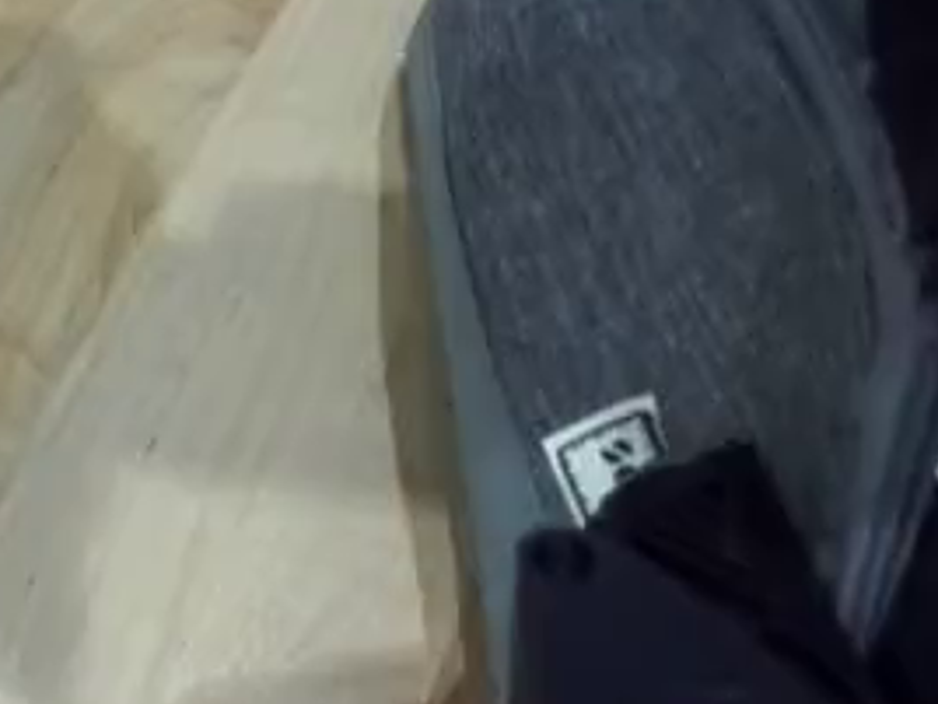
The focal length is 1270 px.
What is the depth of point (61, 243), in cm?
27.4
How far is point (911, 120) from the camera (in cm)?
18.1
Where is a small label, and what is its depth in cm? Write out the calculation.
Position in the image: (607, 446)
Edge pixels: (558, 482), (660, 436)
Size in pixels = sqrt((660 - 558)**2 + (482 - 436)**2) = 112 px
True size ~ 1.8 cm
Depth = focal length * true size / size in pixels = 1270 * 1.8 / 112 = 20.4 cm
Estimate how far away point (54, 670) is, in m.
0.223
